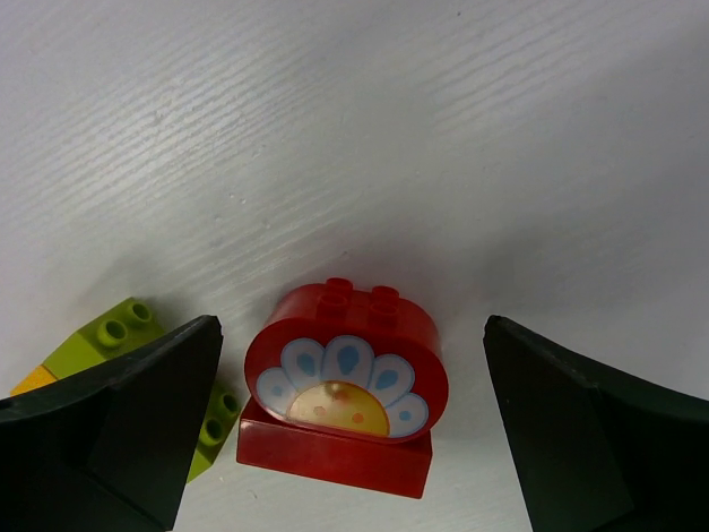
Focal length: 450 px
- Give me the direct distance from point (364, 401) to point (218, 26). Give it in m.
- About 0.125 meters, straight-line.
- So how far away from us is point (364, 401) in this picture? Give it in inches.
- Approximately 5.4 inches.
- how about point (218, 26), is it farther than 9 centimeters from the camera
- Yep.
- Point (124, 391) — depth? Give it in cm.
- Its depth is about 9.0 centimeters.
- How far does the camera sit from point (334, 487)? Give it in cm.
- Its depth is about 18.6 centimeters.
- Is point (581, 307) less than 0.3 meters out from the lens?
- Yep.
